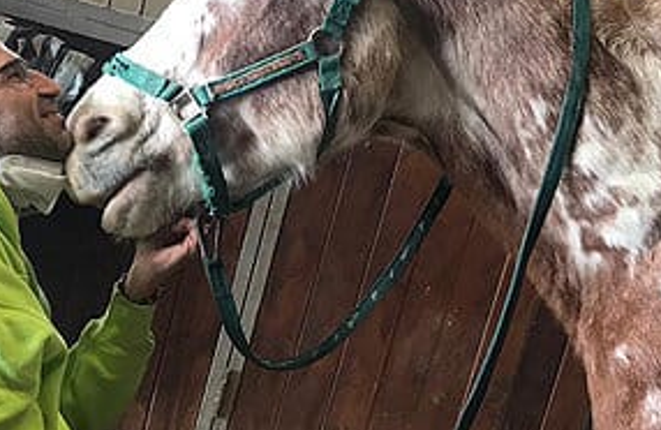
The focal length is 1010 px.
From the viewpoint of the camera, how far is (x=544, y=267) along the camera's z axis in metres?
1.56

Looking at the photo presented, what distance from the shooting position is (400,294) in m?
2.96

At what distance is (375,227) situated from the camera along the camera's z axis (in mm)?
2897

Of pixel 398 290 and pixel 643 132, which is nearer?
pixel 643 132

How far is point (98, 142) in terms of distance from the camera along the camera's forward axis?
147 centimetres

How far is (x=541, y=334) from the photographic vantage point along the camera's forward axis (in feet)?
10.2

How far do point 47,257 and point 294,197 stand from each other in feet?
2.23

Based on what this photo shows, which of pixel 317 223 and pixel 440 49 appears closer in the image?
pixel 440 49

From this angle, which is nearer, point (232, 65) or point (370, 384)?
point (232, 65)

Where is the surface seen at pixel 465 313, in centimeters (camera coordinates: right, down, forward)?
(41, 30, 302)

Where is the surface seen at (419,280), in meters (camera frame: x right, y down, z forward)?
(0.26, 0.20, 2.98)

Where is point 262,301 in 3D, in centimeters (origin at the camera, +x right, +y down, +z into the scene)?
(-19, 25, 286)

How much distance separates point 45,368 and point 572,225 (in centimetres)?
77

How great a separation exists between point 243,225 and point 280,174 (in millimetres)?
1305

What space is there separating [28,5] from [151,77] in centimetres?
116

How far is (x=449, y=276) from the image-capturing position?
9.82 ft

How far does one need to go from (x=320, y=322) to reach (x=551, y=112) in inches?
61.2

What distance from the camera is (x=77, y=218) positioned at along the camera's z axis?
2680mm

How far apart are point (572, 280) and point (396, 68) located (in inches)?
16.6

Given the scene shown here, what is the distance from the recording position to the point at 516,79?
1.48 metres

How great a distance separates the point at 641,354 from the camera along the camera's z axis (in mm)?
1407
